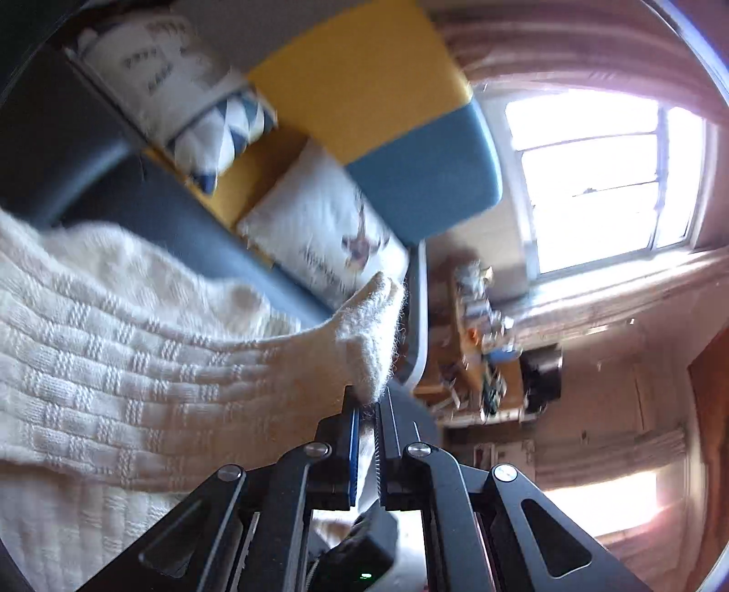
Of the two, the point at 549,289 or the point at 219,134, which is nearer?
the point at 219,134

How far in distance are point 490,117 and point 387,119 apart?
50.5cm

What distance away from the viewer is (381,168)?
27.01 inches

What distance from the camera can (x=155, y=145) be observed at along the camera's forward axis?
29.9 cm

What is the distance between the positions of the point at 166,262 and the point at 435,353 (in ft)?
3.667

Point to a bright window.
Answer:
(602, 173)

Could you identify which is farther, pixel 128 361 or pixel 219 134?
pixel 219 134

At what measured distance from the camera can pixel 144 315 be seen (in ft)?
0.526

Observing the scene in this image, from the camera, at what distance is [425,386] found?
4.344ft

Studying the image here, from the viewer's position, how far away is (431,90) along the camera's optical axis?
51.1 centimetres

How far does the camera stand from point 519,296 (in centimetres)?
151.9

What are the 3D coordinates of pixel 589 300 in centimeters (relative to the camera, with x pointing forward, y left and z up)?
(118.7, -126.7, 10.4)

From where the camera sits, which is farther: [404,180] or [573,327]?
[573,327]

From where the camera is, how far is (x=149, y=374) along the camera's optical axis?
15.4cm

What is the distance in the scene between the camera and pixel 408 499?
2.44 inches

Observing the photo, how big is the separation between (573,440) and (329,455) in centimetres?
317.1

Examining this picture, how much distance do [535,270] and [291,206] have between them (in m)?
1.420

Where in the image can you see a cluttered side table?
(483, 346)

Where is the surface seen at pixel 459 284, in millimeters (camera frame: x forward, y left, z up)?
(1265, -453, 161)
